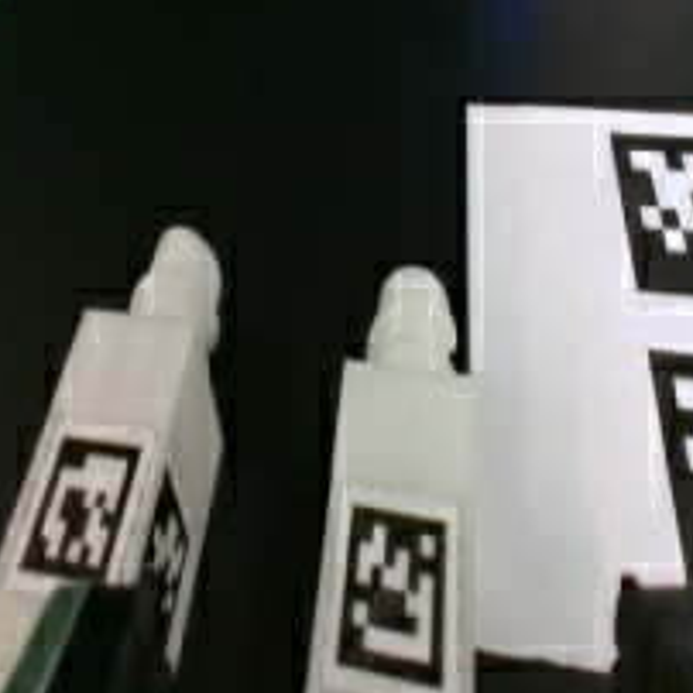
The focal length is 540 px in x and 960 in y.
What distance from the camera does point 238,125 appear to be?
22.1cm

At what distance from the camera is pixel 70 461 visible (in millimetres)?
124

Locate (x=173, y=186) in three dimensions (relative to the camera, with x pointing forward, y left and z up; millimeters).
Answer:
(208, 66, 34)

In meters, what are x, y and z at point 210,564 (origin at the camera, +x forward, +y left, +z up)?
(0.144, 0.036, -0.032)

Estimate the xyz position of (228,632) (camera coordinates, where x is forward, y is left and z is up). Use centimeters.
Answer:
(13.6, 2.9, -4.0)

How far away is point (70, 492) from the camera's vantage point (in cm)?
12.1

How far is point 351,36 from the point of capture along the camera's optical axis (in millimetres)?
242

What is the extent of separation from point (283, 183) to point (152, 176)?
5.2cm

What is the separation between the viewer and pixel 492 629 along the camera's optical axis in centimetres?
13.2

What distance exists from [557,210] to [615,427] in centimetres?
5.4

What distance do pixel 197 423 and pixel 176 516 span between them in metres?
0.015

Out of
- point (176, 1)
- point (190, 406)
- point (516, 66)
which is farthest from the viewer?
point (176, 1)

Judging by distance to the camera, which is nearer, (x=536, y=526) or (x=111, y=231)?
(x=536, y=526)

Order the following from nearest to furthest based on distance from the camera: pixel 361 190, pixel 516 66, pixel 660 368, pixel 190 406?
pixel 190 406, pixel 660 368, pixel 361 190, pixel 516 66

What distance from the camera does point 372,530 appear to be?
0.111m

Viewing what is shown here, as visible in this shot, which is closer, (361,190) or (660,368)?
(660,368)

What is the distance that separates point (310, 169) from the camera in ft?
0.680

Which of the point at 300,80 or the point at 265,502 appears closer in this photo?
the point at 265,502

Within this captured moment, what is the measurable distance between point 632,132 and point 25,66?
0.260 metres

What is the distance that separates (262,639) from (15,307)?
118 mm

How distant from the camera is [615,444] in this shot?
0.490ft

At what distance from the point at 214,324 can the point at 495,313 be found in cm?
8.7

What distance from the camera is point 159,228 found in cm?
20.0
